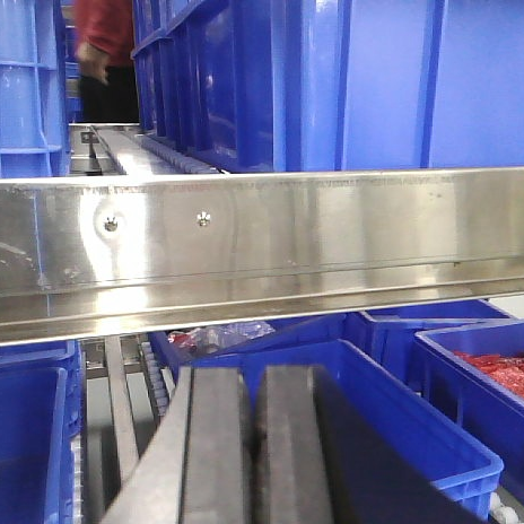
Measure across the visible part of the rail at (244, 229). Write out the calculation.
Real size: about 9.6 cm
Endpoints: (243, 176), (247, 317)
Size in the image = sqrt((247 - 243)^2 + (317 - 176)^2) = 141 px
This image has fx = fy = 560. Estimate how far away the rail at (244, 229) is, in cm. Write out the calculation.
Depth = focal length * real size / size in the image = 560 * 9.6 / 141 = 38.1 cm
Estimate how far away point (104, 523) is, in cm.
7.2
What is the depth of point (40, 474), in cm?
88.4
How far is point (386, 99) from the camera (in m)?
0.392
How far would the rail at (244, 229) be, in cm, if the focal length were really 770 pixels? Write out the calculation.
Depth = focal length * real size / size in the image = 770 * 9.6 / 141 = 52.4 cm
